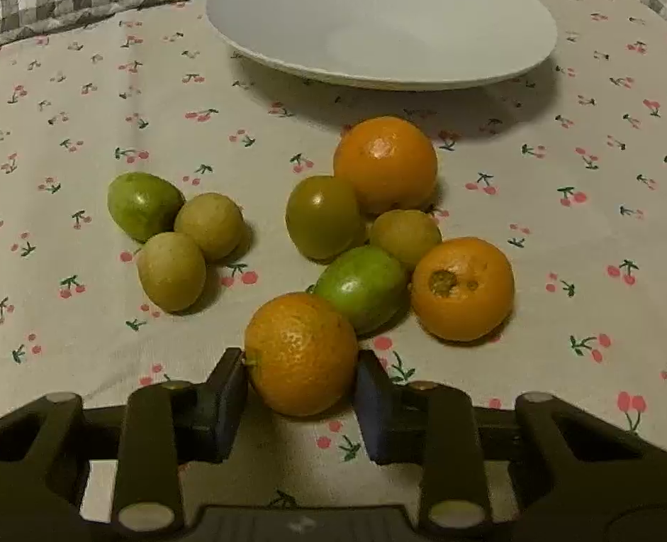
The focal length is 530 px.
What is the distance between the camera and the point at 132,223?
0.20 meters

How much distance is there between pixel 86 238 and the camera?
0.694 ft

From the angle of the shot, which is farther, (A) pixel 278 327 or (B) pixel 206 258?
(B) pixel 206 258

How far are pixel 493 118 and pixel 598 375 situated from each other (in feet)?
0.52

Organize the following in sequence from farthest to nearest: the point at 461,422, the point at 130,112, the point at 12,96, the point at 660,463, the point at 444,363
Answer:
the point at 12,96 → the point at 130,112 → the point at 444,363 → the point at 461,422 → the point at 660,463

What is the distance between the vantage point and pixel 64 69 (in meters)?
0.31

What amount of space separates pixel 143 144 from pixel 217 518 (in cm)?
23.2

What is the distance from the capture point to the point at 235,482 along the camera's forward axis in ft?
0.49

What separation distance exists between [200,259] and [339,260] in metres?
0.05

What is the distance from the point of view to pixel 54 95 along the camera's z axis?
0.939 ft

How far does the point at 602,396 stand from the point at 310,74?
18.1 cm

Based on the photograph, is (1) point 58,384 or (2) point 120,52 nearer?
(1) point 58,384

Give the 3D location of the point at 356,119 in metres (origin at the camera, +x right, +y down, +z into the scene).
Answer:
(0.013, -0.079, 0.269)

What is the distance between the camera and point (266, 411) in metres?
0.16

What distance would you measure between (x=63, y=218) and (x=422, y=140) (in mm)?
163

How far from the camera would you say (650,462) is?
0.07 metres

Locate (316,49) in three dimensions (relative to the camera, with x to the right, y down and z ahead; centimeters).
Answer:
(-0.9, -13.7, 30.7)

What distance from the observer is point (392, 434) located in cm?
10.4

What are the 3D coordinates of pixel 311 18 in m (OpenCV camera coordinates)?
(-0.013, -0.168, 0.324)

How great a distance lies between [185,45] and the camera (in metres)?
0.33

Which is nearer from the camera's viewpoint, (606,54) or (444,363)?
(444,363)

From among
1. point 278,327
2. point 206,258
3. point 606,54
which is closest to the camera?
point 278,327

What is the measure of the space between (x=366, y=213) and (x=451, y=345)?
6.6 cm
